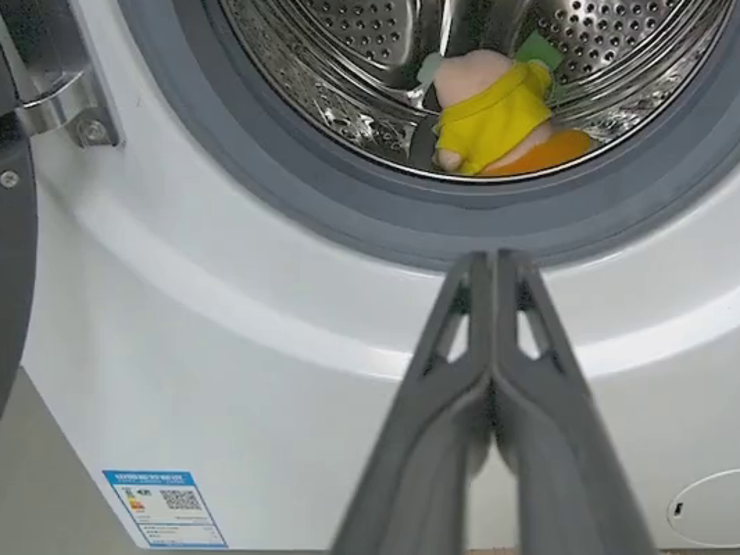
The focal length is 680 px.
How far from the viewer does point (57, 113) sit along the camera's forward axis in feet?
1.182

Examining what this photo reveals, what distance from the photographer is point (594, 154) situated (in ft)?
1.403

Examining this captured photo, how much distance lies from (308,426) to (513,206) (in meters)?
0.212

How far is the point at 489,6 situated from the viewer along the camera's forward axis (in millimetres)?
649

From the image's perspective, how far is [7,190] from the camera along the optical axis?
349mm

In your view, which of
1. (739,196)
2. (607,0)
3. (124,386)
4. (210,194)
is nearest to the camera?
(739,196)

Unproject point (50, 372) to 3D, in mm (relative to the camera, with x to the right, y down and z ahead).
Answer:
(-209, 62, 502)

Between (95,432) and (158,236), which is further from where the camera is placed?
(95,432)

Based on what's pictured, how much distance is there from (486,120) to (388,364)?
0.695ft

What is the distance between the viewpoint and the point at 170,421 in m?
0.517

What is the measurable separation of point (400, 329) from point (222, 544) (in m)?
0.290

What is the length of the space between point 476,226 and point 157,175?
18.4 centimetres

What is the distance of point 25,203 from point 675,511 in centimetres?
48.0

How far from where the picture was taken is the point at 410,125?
563 millimetres

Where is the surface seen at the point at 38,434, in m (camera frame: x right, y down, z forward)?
(-0.344, 0.165, 0.800)

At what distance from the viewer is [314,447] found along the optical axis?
0.514 m

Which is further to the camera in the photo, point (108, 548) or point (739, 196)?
point (108, 548)

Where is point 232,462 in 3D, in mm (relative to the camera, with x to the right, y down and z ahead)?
(-99, 137, 539)

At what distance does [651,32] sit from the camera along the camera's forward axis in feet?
1.970

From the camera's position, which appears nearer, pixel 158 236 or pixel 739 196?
pixel 739 196

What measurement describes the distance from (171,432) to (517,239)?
0.293 metres

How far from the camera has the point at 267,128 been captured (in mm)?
408

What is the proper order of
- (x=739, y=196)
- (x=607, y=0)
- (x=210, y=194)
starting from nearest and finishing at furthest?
1. (x=739, y=196)
2. (x=210, y=194)
3. (x=607, y=0)
